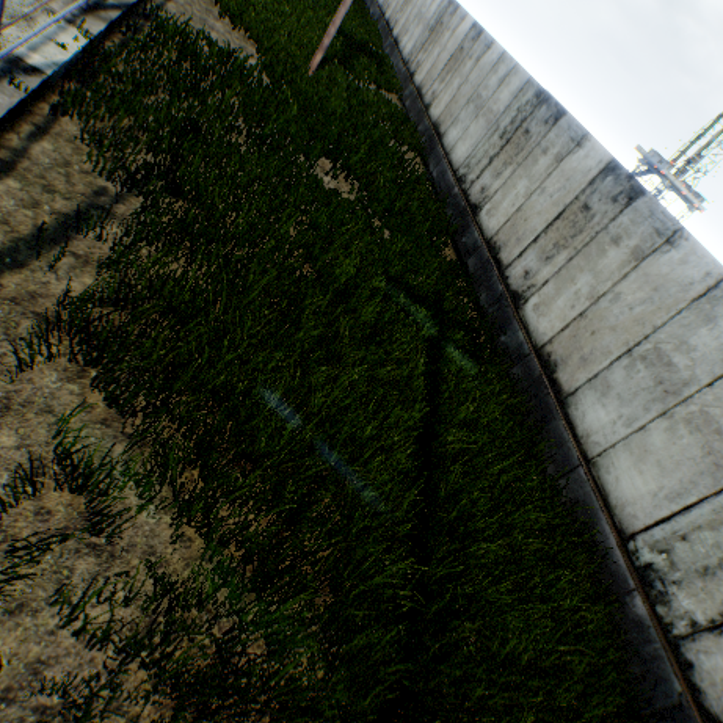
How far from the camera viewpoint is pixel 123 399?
4350 millimetres

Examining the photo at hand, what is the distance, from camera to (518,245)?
10.5 metres

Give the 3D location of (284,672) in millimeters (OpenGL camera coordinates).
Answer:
(-517, -2131, -3387)

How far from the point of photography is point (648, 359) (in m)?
7.00

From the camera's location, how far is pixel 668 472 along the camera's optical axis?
6163mm

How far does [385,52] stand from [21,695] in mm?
28194

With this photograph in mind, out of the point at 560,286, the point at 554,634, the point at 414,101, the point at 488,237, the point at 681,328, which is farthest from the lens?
the point at 414,101

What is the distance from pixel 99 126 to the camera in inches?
281

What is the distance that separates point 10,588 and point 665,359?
24.6 feet

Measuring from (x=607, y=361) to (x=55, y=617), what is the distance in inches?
291

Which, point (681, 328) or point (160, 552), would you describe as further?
point (681, 328)

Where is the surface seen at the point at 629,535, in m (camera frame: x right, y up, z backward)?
(3.50, -2.27, -6.28)

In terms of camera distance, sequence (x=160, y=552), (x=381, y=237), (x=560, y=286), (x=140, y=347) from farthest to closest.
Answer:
(x=381, y=237), (x=560, y=286), (x=140, y=347), (x=160, y=552)

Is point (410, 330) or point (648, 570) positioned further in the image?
point (410, 330)

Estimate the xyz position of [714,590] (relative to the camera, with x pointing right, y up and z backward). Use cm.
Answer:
(391, -253, -527)

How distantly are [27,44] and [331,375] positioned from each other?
610 centimetres

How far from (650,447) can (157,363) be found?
6.11 meters

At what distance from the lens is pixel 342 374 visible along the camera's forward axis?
19.6 ft

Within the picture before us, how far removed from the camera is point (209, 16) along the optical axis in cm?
1308

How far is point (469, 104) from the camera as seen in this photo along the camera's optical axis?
15055mm

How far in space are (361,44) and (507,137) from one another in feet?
37.9

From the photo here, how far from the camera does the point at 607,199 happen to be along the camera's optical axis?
29.0 feet

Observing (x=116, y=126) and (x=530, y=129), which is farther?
(x=530, y=129)
